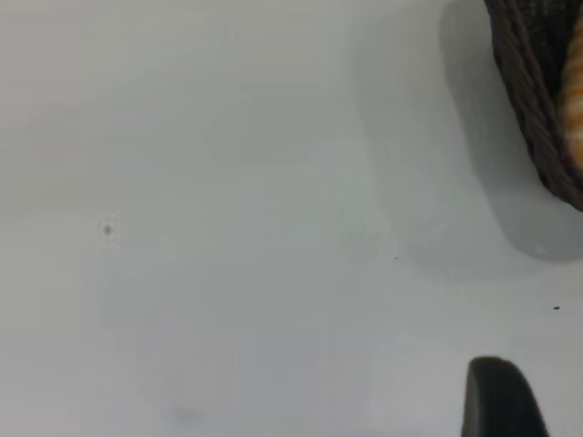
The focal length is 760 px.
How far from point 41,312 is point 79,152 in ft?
0.36

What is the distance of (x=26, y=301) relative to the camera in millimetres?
504

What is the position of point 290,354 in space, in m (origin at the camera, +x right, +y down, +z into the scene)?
(-0.001, 0.087, 0.483)

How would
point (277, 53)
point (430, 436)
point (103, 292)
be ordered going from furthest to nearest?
point (277, 53)
point (103, 292)
point (430, 436)

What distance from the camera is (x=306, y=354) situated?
1.584 ft

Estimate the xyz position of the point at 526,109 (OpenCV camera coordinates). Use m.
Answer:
(0.130, -0.060, 0.417)

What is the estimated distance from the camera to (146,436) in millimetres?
475

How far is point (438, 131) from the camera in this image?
52.0 cm

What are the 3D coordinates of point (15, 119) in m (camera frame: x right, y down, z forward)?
(-0.190, -0.068, 0.539)

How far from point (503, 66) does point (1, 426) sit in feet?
1.30

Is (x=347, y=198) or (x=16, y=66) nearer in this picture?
(x=347, y=198)

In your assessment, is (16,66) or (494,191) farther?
(16,66)

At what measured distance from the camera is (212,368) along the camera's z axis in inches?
19.07

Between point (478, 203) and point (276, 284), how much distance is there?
0.14m

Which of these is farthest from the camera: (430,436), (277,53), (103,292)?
(277,53)

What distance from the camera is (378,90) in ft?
1.74

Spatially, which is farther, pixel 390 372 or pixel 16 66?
pixel 16 66

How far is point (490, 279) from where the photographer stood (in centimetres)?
49.0

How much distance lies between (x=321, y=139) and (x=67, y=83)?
0.597 feet

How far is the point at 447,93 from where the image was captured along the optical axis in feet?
1.73

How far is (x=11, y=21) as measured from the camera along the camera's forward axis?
55.9 cm

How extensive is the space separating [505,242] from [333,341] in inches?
5.18
